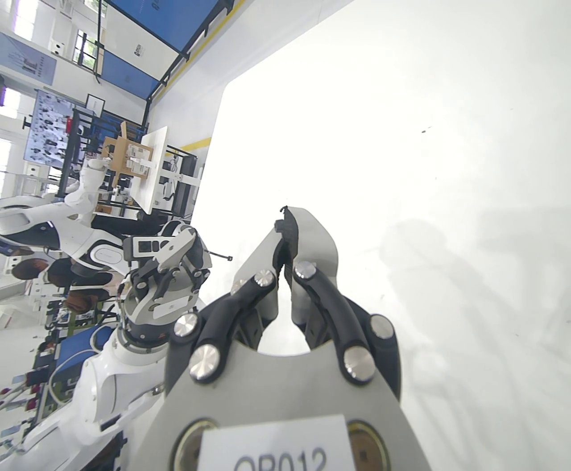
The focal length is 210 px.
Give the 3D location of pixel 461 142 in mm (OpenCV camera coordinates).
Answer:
(164, -78, 190)

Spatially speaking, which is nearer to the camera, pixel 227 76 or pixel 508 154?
pixel 508 154

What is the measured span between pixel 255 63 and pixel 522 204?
2.068m

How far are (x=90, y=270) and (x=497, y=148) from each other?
7.047 ft

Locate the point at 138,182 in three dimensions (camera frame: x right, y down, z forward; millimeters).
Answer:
(-1237, -350, 1627)

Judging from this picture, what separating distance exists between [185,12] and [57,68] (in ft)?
9.267

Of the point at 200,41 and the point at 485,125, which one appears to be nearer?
the point at 485,125

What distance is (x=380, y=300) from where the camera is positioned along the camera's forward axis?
0.719 feet

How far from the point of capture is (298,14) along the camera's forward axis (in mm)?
1360

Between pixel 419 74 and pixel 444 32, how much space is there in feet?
0.139

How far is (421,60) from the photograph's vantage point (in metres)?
0.223

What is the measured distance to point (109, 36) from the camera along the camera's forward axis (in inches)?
113.09

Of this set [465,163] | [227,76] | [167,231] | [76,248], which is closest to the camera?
[465,163]

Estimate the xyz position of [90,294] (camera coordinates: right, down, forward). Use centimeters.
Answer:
(-216.6, 75.4, 214.6)

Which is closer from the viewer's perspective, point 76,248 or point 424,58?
point 424,58

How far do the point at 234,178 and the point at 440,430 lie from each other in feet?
1.569

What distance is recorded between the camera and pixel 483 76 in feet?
0.605

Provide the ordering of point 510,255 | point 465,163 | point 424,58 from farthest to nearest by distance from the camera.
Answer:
point 424,58
point 465,163
point 510,255

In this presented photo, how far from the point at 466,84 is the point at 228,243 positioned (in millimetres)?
427

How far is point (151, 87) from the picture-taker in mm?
3798

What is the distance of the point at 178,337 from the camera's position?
65mm

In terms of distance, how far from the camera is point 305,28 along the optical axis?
4.259 feet

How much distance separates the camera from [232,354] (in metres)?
0.064
